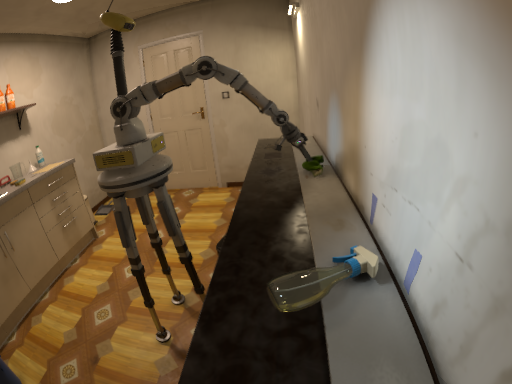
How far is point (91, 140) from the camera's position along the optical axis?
287.8 centimetres

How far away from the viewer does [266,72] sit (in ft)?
8.653

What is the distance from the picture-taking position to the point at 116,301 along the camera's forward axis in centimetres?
148.9

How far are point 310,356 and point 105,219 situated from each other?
3.093 meters

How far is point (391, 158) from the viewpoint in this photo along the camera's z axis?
46.0 centimetres

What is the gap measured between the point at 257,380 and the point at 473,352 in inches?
11.58

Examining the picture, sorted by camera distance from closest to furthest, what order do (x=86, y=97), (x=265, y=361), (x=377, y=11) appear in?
(x=265, y=361) < (x=377, y=11) < (x=86, y=97)

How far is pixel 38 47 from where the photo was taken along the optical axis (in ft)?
5.534

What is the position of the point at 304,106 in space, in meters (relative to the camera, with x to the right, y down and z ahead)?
(0.439, -0.774, 2.125)

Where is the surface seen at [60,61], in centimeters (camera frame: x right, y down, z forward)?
(-242.5, -161.9, 209.0)

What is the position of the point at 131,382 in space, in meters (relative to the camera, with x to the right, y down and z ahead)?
(-0.664, 1.016, 0.927)

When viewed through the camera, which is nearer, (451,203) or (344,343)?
(451,203)

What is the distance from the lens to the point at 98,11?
5.900ft

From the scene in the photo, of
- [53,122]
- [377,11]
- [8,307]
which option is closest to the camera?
[377,11]

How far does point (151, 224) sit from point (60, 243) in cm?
139.8

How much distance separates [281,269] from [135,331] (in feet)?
4.313

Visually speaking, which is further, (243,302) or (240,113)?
(240,113)

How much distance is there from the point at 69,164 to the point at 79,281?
1.079 meters

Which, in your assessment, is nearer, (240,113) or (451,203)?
(451,203)

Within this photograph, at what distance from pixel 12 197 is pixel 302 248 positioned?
2038 millimetres

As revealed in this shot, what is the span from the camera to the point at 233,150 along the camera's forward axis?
306.8 cm

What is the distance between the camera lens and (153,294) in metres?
1.571

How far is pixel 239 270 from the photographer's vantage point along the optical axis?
518 mm
